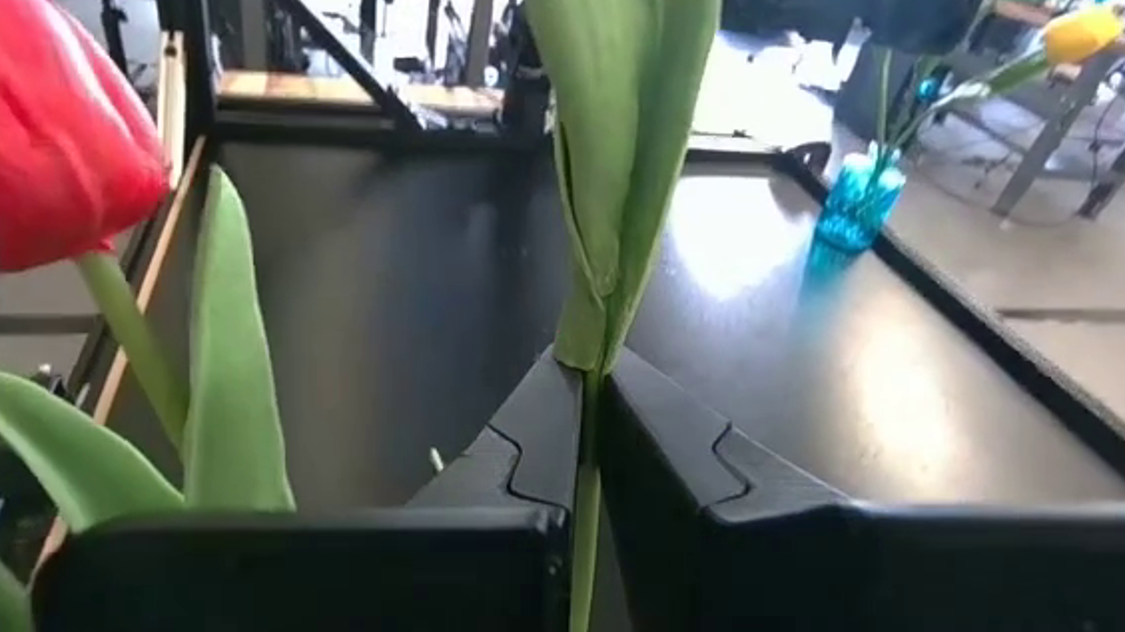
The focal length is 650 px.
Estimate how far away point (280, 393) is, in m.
0.416
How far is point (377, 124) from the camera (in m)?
0.718
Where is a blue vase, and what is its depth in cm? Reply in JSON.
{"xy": [862, 200], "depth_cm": 69.1}
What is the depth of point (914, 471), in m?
0.453
